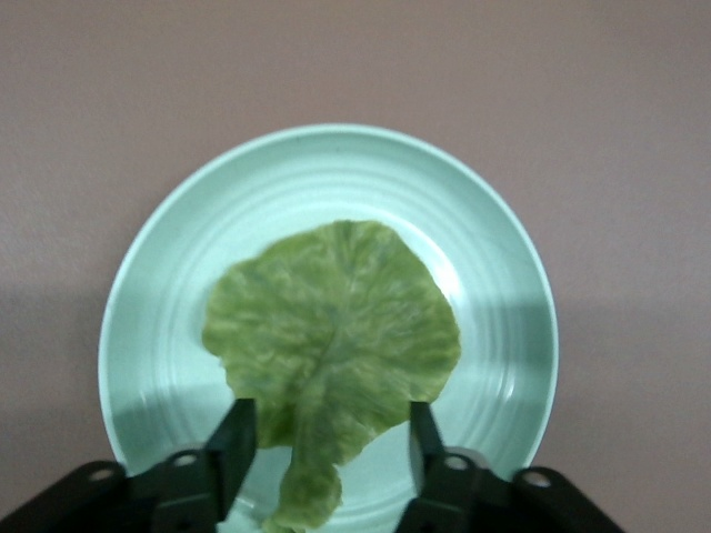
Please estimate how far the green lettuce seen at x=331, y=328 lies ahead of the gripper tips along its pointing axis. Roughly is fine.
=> 1 in
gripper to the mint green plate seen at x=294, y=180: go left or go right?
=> Left
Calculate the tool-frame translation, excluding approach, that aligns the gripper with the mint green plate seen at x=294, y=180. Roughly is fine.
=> 1 in left, 4 in up
